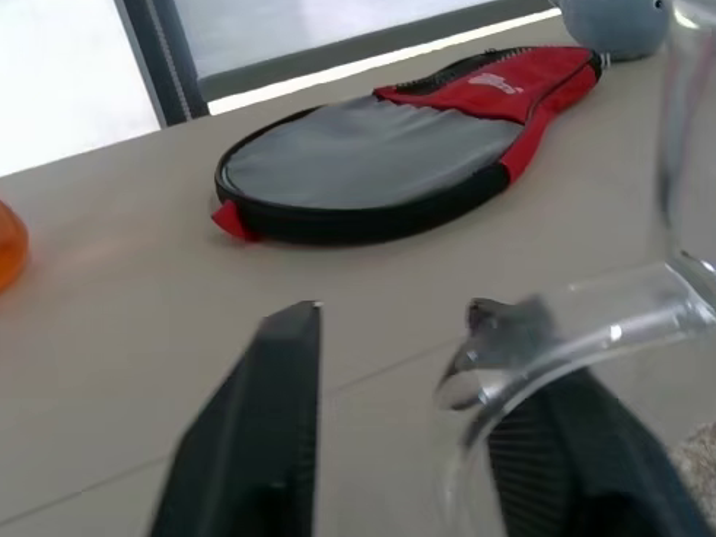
farther from lens, the spot at [48, 94] or the spot at [480, 110]: the spot at [48, 94]
farther from lens, the spot at [334, 132] or the spot at [254, 75]: the spot at [254, 75]
farther from lens, the spot at [306, 124] or the spot at [226, 28]: the spot at [226, 28]
the spot at [245, 47] distance from lens: 682 millimeters
